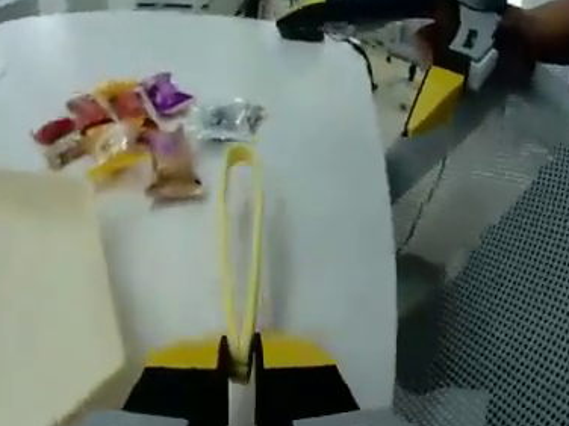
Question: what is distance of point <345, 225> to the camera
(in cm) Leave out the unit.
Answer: 22.7

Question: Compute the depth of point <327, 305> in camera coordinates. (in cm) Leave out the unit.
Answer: 17.9

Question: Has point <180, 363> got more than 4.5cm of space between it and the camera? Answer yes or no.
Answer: Yes

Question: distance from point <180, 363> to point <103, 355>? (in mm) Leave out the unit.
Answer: 75

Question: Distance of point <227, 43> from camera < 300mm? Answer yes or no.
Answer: No

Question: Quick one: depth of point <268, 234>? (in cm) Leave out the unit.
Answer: 20.9

